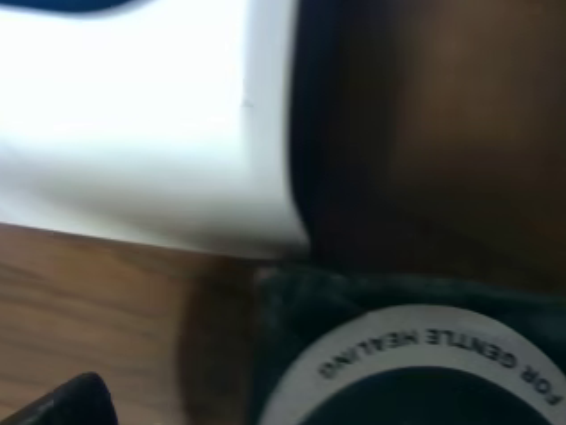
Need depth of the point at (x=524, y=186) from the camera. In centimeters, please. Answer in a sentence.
Seen from the camera, the point at (x=524, y=186) lies at a depth of 11.6 cm.

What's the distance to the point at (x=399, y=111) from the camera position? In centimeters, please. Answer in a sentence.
The distance between the lens and the point at (x=399, y=111) is 12.3 cm.

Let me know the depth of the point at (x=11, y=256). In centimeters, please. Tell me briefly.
The point at (x=11, y=256) is at a depth of 13.3 cm.

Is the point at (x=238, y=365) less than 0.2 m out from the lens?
yep

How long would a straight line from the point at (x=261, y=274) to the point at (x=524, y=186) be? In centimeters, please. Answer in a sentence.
The direct distance between the point at (x=261, y=274) and the point at (x=524, y=186) works out to 5.8 cm.

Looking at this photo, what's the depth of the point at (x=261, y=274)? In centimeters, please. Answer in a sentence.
Seen from the camera, the point at (x=261, y=274) lies at a depth of 12.3 cm.

